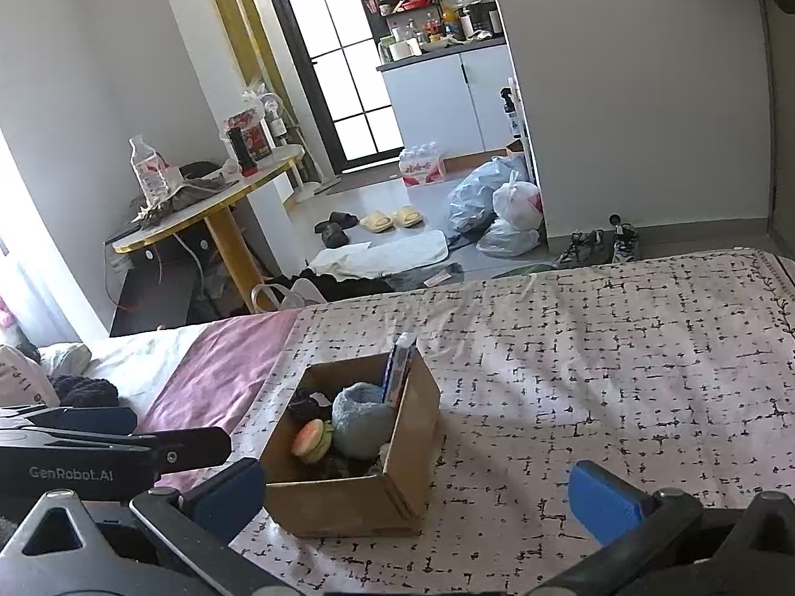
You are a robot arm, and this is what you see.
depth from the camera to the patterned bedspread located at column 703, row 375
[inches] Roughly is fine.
It's about 20 inches away.
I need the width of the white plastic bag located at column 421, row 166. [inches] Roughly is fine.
I'd say 10 inches.
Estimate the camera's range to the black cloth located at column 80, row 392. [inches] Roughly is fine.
The depth is 32 inches.
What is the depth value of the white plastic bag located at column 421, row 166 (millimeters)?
It's about 2684 millimeters away.
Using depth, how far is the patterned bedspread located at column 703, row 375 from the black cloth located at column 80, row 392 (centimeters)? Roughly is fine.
It's about 110 centimeters.
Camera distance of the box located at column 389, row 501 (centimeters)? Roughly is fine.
That's 41 centimeters.
